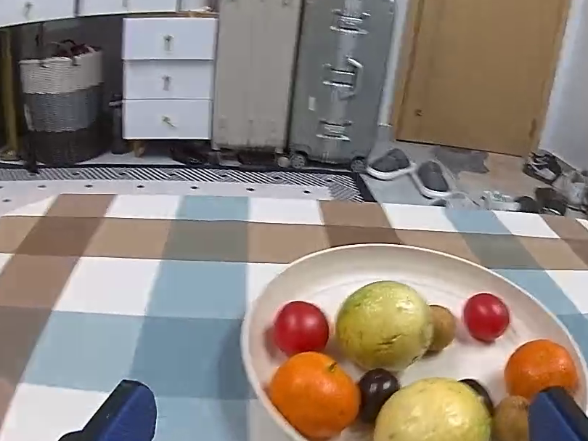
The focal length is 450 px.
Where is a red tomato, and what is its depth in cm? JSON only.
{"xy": [488, 316], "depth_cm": 30.5}
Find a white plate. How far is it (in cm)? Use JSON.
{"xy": [322, 280], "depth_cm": 33.3}
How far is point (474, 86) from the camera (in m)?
2.69
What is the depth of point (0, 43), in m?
1.45
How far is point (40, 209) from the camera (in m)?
0.39
